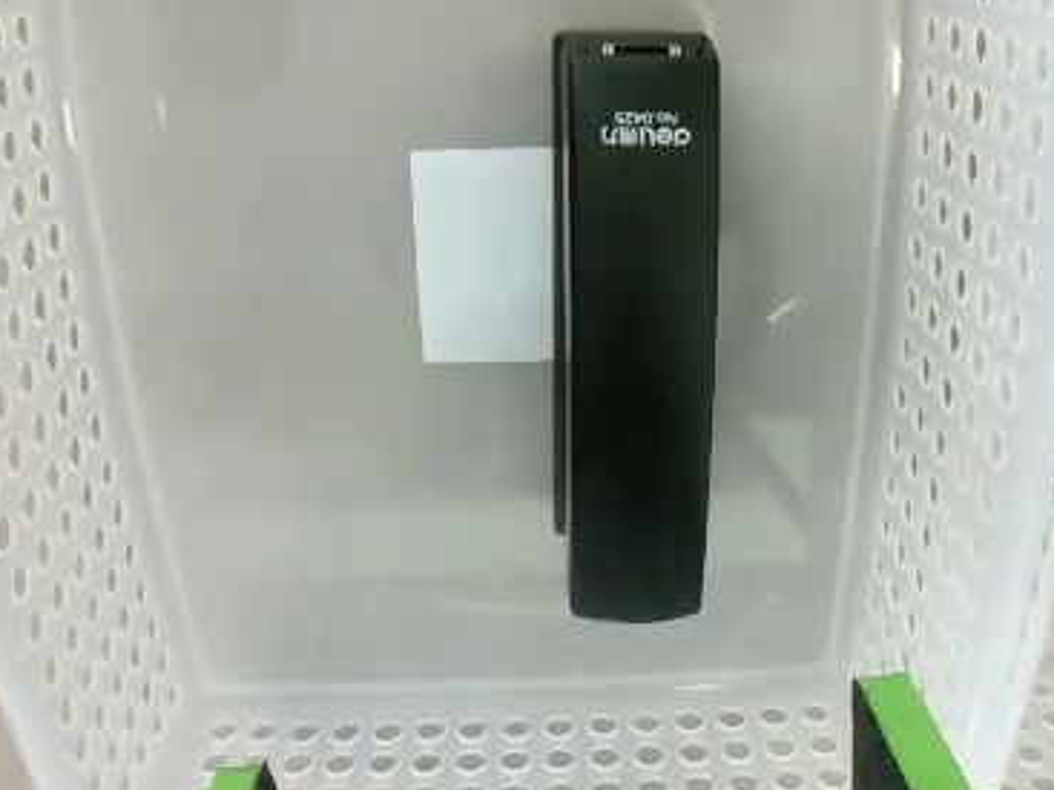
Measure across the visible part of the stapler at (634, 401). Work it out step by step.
Real size ≈ 11.8 cm
Edge pixels: (633, 622), (638, 33)
Apparent size = √((638 − 633)² + (622 − 33)²) = 589 px
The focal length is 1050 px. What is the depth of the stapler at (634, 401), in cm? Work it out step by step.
Distance from the camera = focal length × real size / apparent size = 1050 × 11.8 / 589 = 21.0 cm
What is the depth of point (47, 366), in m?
0.211
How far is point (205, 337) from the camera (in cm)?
23.8
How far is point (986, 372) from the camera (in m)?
0.194
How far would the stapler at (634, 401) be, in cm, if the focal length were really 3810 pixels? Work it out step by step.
Distance from the camera = focal length × real size / apparent size = 3810 × 11.8 / 589 = 76.3 cm
